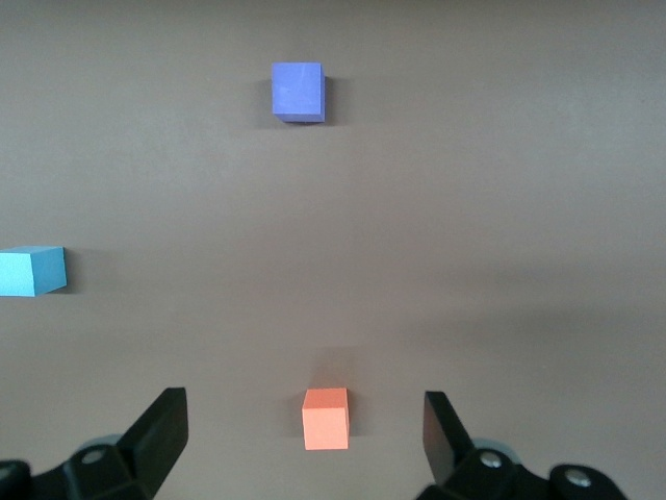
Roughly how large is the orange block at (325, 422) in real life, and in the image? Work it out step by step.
True size ≈ 8.2 cm
Endpoints: (325, 389), (325, 449)
Size in the image = 449 − 389 = 60 px
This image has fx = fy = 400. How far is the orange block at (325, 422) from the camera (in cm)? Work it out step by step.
Distance = focal length × true size ÷ size in the image = 400 × 8.2 ÷ 60 = 54.7 cm
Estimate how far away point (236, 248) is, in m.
0.583
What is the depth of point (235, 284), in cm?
59.2
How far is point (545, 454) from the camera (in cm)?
61.3
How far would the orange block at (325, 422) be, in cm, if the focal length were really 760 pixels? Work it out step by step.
Distance = focal length × true size ÷ size in the image = 760 × 8.2 ÷ 60 = 103.9 cm
